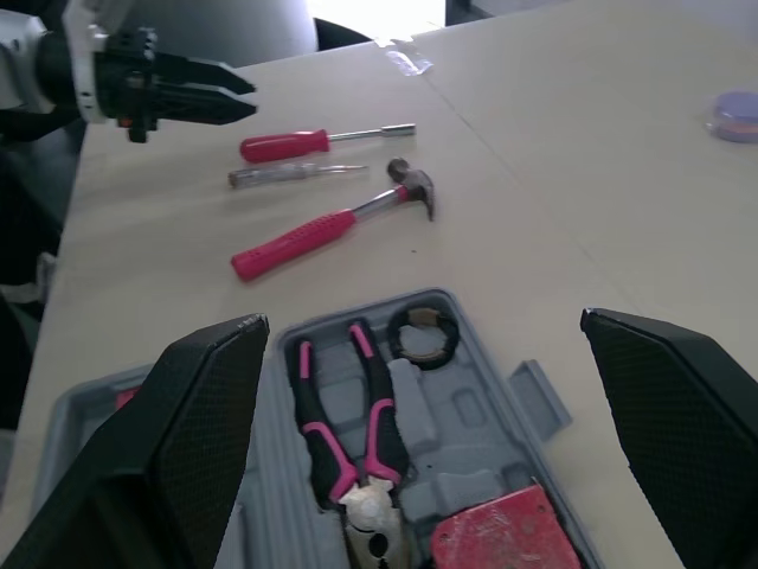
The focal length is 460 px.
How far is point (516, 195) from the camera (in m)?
0.408
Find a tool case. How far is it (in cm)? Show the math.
Location: (475, 427)
Endpoints: (409, 294), (409, 539)
Span in pixels = 539 - 294 = 245 px
Real span ≈ 14.4 cm
Depth = focal length × real span / span in pixels = 460 × 14.4 / 245 = 27.0 cm
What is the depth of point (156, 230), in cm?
39.8
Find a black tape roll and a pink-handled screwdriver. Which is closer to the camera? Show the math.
Black tape roll: at (419, 314), depth ≈ 30.0 cm
Pink-handled screwdriver: at (275, 147), depth ≈ 45.6 cm
Compare the depths: 30.0 < 45.6
Answer: black tape roll
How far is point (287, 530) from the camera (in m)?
0.224
